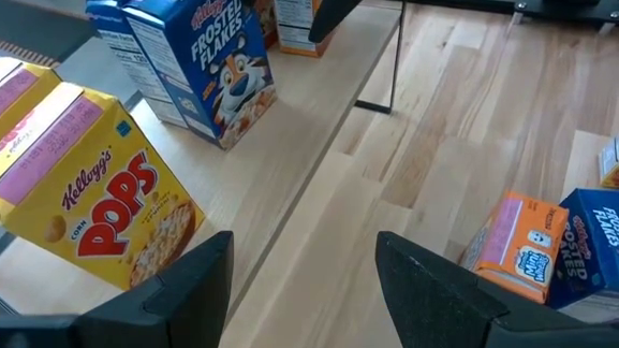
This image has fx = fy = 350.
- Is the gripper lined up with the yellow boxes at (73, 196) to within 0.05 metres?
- No
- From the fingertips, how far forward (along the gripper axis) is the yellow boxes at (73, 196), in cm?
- 5.3 centimetres
